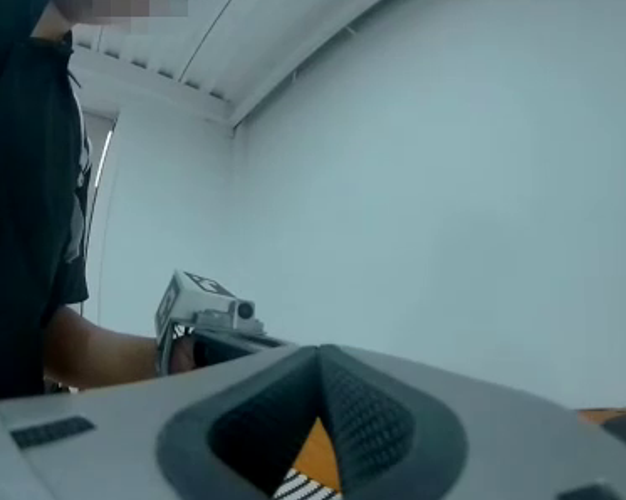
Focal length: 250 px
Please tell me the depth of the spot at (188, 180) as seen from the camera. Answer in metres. ~1.843 metres
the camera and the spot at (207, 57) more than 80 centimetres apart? yes
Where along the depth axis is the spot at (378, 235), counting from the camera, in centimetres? ~109.1 centimetres
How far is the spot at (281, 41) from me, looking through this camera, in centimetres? ~145.6 centimetres
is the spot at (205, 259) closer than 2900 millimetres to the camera yes
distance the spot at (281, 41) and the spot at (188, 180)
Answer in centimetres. ~127.7 centimetres
